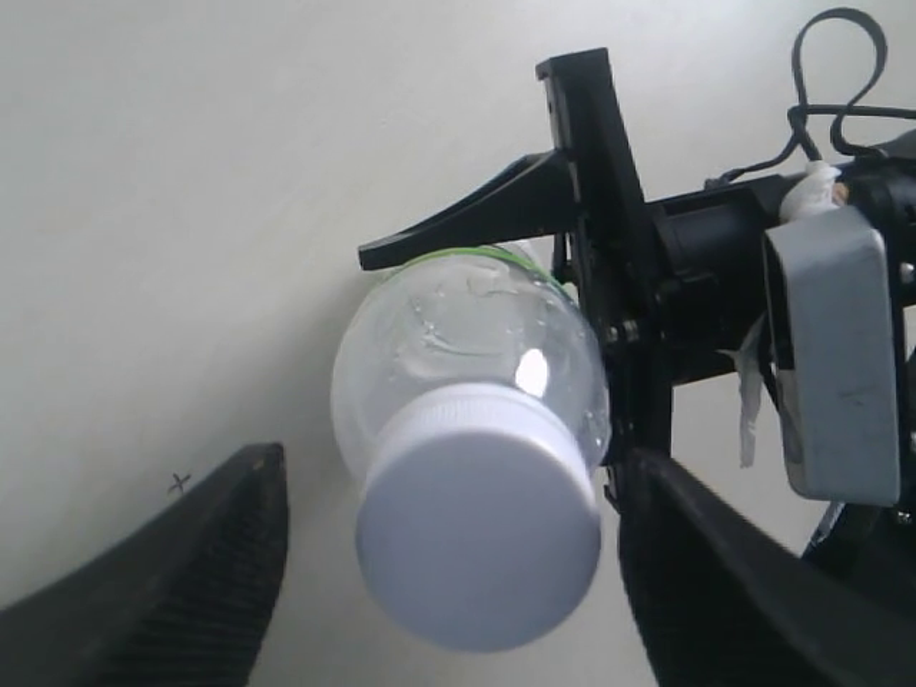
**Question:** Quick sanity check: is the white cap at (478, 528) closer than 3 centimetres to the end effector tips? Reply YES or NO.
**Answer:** YES.

